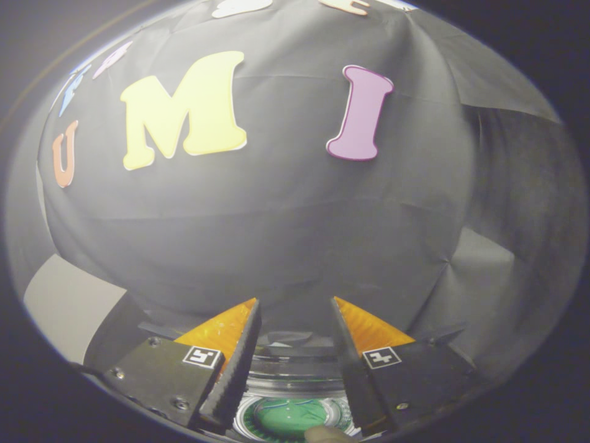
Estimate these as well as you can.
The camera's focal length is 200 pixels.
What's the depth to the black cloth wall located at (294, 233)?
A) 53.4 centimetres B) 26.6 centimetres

A)

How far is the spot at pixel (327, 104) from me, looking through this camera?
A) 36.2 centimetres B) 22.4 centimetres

A)

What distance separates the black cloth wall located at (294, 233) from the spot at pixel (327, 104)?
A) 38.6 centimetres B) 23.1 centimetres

A)

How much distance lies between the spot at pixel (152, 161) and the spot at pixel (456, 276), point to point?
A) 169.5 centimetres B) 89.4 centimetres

B)

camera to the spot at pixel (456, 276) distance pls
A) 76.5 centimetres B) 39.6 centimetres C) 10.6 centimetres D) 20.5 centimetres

B)

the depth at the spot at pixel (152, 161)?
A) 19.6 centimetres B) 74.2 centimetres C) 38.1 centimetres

C)

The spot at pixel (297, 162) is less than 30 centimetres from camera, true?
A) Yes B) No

B)

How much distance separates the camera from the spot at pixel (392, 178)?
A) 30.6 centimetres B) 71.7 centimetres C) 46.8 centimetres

C)

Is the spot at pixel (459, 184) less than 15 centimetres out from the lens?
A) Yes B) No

B)

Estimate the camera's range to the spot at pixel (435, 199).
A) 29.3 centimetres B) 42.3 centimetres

B)

